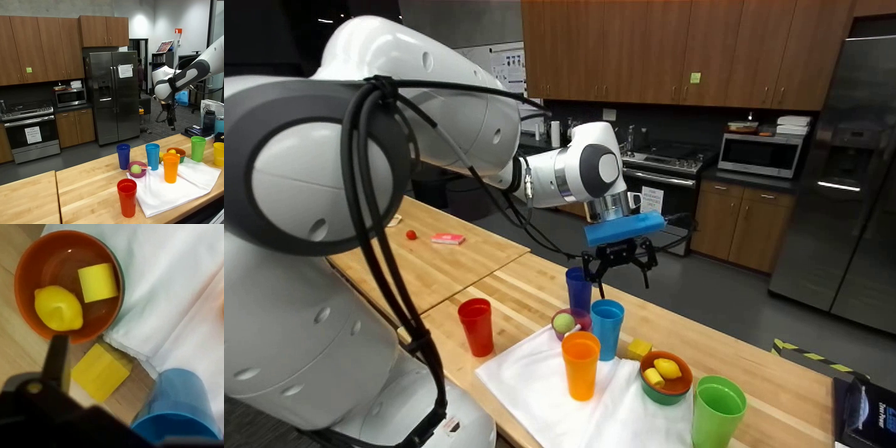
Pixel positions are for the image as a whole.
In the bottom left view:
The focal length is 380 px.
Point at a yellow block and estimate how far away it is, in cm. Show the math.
Position in the image: (100, 373)
Edges: (85, 354), (119, 385)
Apparent size = √((119 − 85)² + (385 − 354)²) = 46 px
Real size ≈ 5.1 cm
Depth = focal length × real size ÷ apparent size = 380 × 5.1 ÷ 46 = 42.1 cm
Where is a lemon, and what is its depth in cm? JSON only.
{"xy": [58, 308], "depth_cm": 40.3}
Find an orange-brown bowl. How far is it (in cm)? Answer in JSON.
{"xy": [55, 265], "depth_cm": 44.6}
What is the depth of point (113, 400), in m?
0.47
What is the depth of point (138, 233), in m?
0.43
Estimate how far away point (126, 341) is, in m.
0.43
